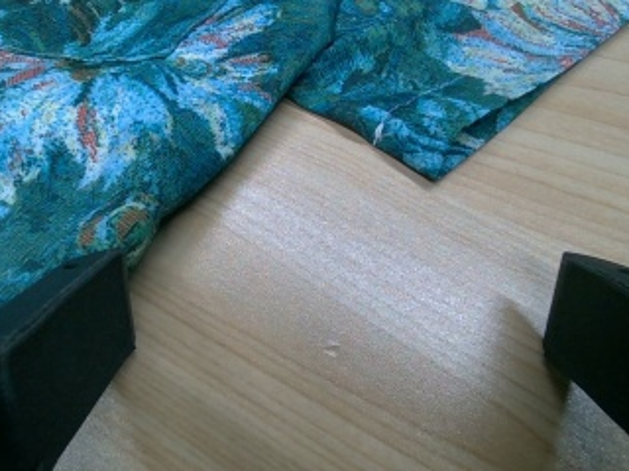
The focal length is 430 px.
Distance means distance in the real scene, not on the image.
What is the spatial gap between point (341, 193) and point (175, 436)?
0.226 feet

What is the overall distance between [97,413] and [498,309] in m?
0.09

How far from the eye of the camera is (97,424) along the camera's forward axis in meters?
0.09

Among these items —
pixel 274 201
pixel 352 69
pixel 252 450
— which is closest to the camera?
pixel 252 450

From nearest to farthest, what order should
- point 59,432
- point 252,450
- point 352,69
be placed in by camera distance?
1. point 59,432
2. point 252,450
3. point 352,69

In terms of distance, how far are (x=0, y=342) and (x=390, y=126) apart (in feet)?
0.33

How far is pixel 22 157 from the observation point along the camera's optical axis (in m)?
0.10

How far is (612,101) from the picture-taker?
13.2cm

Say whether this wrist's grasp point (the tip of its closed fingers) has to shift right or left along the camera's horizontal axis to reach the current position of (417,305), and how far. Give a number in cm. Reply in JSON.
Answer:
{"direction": "right", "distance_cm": 2.0}

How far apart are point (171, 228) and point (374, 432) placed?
0.07 meters

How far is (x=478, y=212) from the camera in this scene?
0.11m

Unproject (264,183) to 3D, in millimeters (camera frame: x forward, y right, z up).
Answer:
(115, -14, 14)

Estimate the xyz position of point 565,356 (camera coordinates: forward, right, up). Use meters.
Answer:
(0.085, 0.049, -0.024)

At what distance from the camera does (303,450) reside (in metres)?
0.09

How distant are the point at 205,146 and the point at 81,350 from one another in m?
0.06

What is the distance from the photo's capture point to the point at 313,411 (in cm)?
8.9

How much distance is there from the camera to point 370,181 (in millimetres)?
116

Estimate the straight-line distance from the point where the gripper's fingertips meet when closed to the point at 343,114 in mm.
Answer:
43

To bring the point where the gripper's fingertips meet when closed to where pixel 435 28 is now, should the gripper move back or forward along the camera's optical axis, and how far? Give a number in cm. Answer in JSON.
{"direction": "forward", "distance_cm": 2.8}

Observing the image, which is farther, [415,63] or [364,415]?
[415,63]

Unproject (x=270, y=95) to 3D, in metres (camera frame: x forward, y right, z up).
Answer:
(0.117, -0.012, 0.039)

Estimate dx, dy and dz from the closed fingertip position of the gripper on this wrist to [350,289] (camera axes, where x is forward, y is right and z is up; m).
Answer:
(-0.011, 0.004, -0.006)

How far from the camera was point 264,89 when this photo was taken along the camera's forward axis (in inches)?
4.58

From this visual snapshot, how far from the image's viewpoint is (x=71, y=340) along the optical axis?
62 millimetres

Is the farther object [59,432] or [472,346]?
[472,346]

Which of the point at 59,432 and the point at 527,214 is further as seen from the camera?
the point at 527,214

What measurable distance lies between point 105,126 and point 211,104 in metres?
0.03
